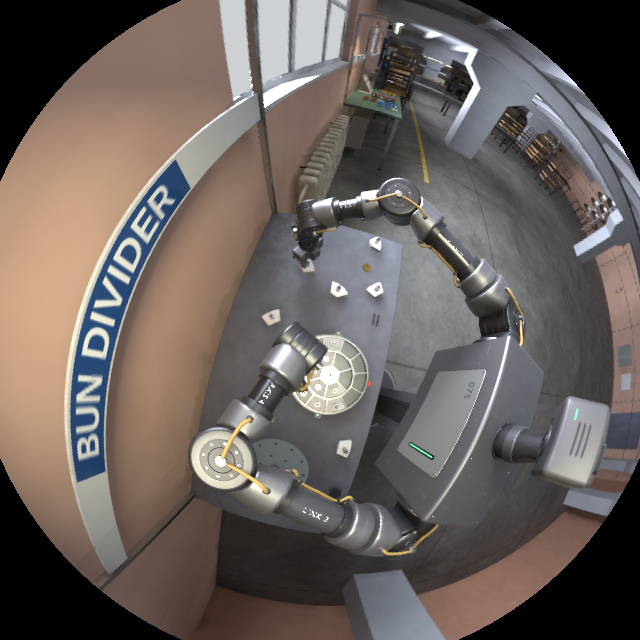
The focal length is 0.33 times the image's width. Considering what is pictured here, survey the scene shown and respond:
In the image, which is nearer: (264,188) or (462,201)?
(264,188)

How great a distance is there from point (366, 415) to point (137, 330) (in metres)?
0.781

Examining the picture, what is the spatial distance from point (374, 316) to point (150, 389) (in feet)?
2.665

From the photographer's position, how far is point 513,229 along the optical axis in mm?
2281

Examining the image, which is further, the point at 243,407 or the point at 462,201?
the point at 462,201

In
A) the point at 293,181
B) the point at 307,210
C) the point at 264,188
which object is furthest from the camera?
the point at 293,181

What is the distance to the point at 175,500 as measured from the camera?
0.514 metres

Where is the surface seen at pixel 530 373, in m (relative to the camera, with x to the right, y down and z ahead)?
(0.412, 0.105, 0.253)

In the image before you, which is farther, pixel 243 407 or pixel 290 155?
pixel 290 155

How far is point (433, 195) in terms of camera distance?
2177mm

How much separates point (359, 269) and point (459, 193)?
2.948 m

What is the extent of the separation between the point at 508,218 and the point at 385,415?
402.6cm

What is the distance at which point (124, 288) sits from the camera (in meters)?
0.245

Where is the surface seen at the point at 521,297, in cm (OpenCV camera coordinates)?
(279.3, -31.2, 194.5)

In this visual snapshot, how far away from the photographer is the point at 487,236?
2118mm

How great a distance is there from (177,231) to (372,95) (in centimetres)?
313.1

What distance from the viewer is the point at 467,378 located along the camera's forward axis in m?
0.330

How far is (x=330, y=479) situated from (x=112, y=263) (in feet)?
3.006

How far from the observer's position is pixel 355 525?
21.3 cm

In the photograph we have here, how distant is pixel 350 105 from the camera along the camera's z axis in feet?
4.538

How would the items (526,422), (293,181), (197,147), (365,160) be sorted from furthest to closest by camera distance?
(365,160), (293,181), (197,147), (526,422)

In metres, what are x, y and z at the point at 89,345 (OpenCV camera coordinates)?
(-0.358, 0.040, 0.181)

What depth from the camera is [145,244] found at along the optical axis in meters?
0.266
